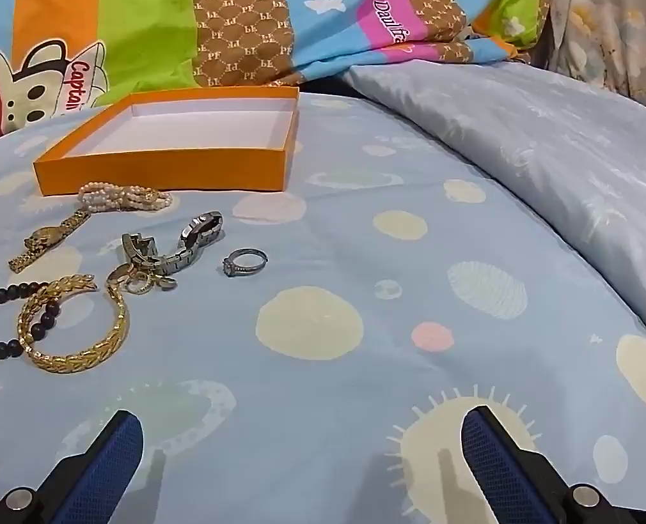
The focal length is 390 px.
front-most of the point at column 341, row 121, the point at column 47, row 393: The point at column 47, row 393
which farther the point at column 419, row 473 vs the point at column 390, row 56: The point at column 390, row 56
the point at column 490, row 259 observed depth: 230 mm
